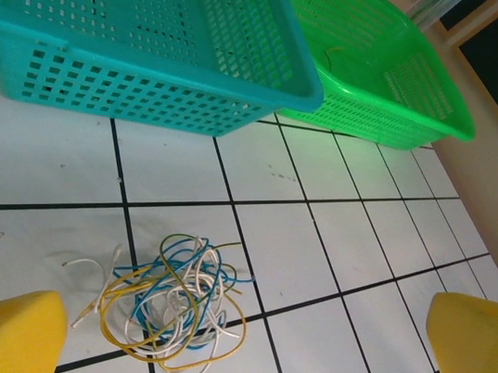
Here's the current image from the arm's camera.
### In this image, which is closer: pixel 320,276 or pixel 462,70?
Pixel 320,276.

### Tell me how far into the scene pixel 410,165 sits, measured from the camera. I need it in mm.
589 mm.

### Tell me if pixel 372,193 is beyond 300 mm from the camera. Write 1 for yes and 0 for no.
1

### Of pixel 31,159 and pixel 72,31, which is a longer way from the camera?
Pixel 31,159.

